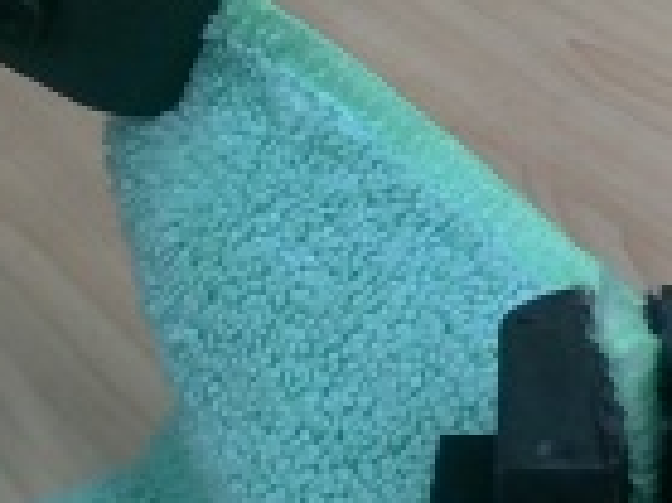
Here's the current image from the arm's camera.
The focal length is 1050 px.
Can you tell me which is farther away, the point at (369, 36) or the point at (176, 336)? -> The point at (369, 36).
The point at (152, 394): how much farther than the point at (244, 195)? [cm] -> About 10.3 cm.
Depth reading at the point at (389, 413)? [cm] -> About 10.2 cm.
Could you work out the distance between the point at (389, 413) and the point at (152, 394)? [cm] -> About 14.0 cm.
